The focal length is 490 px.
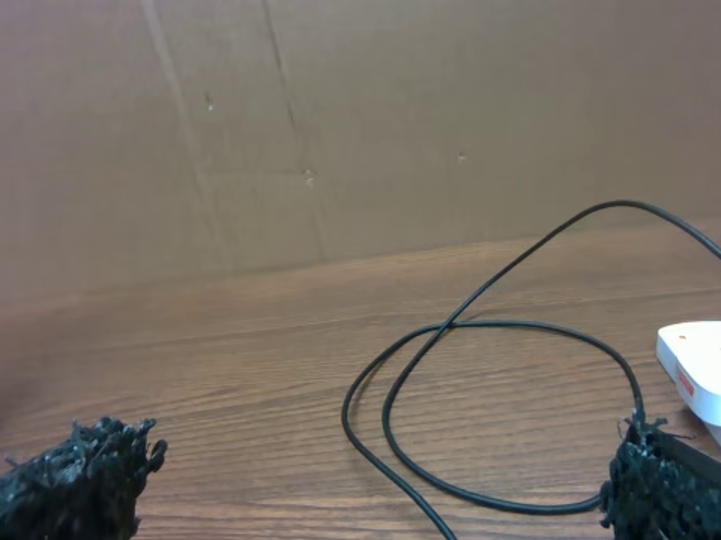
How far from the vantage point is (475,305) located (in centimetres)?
49.2

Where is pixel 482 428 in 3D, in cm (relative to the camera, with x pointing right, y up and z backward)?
(8.7, -11.2, -34.2)

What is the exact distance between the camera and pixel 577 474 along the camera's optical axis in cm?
29.2

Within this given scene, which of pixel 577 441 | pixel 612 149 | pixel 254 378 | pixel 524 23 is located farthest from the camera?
pixel 612 149

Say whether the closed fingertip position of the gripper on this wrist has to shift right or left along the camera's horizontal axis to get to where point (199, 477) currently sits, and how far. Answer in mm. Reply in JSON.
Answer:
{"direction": "left", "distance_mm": 121}

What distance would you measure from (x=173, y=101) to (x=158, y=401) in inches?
14.42

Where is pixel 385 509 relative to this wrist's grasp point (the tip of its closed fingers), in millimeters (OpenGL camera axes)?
(11, -114, -206)

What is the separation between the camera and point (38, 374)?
0.550m

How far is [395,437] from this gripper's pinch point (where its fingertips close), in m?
0.273

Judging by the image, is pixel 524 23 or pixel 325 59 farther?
pixel 325 59

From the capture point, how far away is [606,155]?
55.6cm

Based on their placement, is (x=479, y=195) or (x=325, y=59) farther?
(x=479, y=195)

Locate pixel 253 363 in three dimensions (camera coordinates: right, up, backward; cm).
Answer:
(-10.3, -9.1, -47.8)

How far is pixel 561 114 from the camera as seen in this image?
1.792 ft

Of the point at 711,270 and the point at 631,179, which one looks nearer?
the point at 711,270

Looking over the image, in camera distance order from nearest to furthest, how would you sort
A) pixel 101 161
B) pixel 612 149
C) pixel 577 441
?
pixel 577 441 < pixel 612 149 < pixel 101 161

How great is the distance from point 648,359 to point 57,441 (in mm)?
498

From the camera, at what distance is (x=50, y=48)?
1.992 ft

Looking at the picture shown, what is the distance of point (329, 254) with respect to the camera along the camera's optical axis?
66.5 centimetres

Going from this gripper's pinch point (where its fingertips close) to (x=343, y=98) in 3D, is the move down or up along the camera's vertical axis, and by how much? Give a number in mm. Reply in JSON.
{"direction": "up", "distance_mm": 238}

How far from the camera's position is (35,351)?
1.978ft

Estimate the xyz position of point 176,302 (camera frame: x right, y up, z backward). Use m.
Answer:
(-0.240, -0.042, -0.651)

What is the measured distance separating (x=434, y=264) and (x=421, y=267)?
0.055 ft

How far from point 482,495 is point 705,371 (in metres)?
0.152

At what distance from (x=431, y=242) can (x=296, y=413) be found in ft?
1.038

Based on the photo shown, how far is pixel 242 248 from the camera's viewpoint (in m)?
0.680

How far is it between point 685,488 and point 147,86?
2.201 feet
